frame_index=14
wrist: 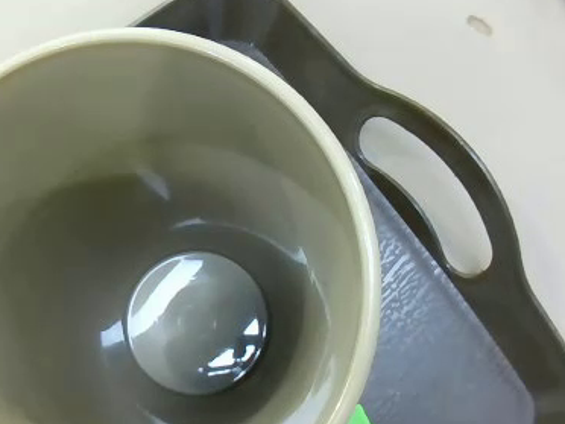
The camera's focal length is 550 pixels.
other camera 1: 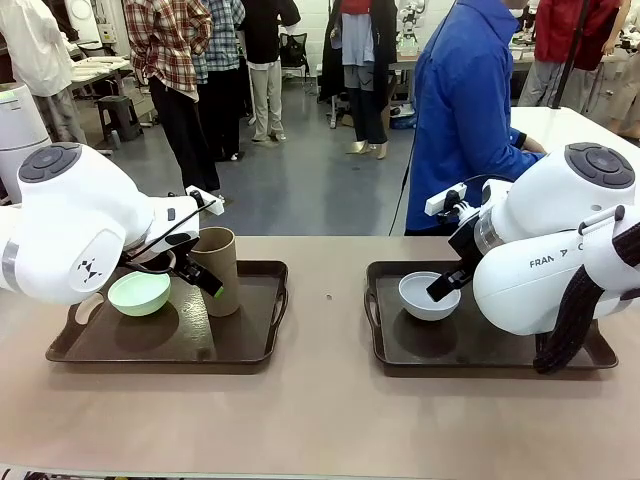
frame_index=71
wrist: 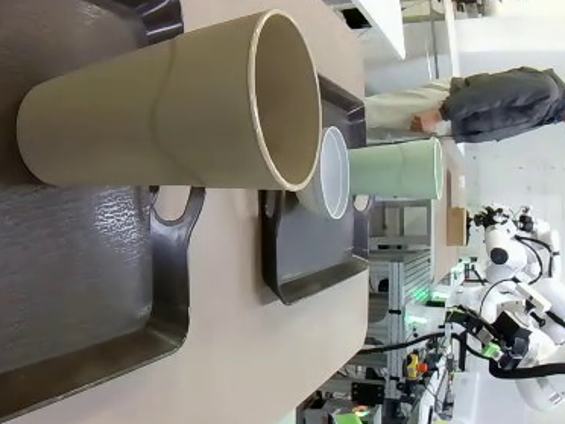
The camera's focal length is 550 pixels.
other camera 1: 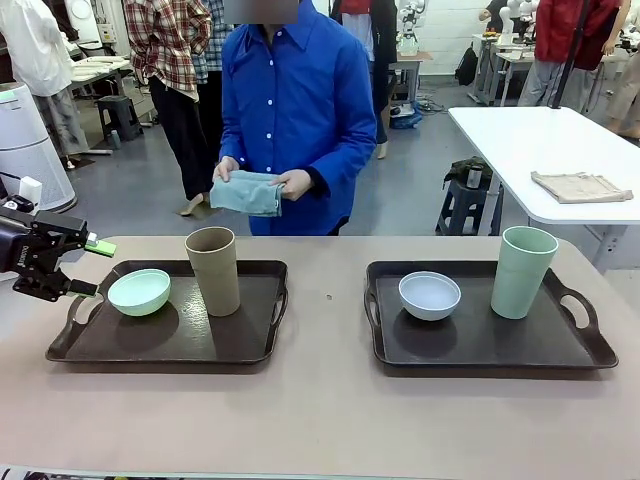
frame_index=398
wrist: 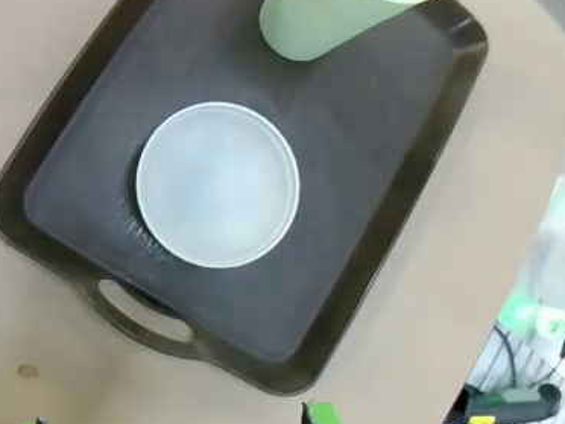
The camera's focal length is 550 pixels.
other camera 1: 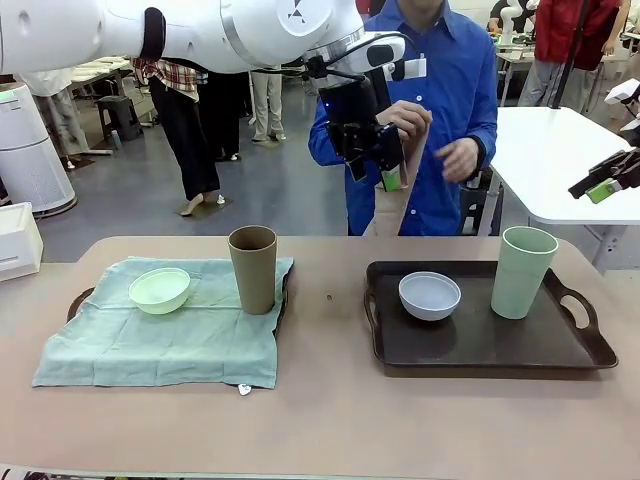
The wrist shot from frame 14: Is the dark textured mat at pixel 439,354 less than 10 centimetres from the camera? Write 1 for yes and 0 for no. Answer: 0
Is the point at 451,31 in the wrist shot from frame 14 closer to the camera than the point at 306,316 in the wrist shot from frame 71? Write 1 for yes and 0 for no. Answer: 1
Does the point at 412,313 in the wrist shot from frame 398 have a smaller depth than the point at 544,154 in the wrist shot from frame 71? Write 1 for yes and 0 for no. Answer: 1
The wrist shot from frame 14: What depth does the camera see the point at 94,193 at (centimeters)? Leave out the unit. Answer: 12.7
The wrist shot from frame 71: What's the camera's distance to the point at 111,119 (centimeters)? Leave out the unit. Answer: 25.8
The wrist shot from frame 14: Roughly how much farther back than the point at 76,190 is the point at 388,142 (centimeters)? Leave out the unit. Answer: 14.4
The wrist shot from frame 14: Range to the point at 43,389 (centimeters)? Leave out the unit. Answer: 11.7
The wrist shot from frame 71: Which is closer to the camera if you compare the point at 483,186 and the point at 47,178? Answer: point at 47,178
